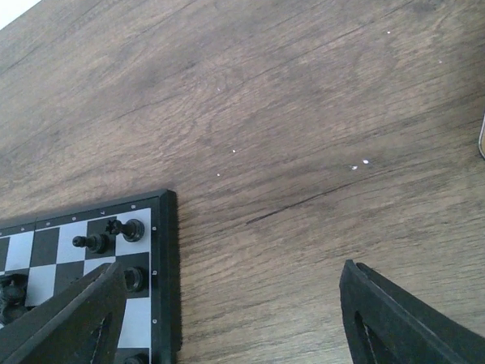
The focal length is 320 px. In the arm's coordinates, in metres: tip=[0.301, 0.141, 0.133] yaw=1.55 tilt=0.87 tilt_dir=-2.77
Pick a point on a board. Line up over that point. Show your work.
Board: at (35, 248)
Where the gripper would land: (309, 284)
Gap right in the picture ≈ -0.236 m
Gap up in the picture ≈ 0.027 m
Picture right, in the arm's axes = (cos(yaw), sin(yaw)) = (cos(1.55), sin(1.55)) = (0.021, 1.000)
Picture up, in the arm's axes = (-sin(yaw), cos(yaw)) = (-1.000, 0.021)
Move = gap right × picture right + gap up × picture up = -0.236 × (0.021, 1.000) + 0.027 × (-1.000, 0.021) = (-0.032, -0.235) m
New position = tip + move = (0.301, 0.141) + (-0.032, -0.235) = (0.269, -0.094) m
Length of the move = √((-0.032)² + (-0.235)²) = 0.237 m
Lined up to begin with (within 0.02 m)? 0.237 ≥ 0.02, so no
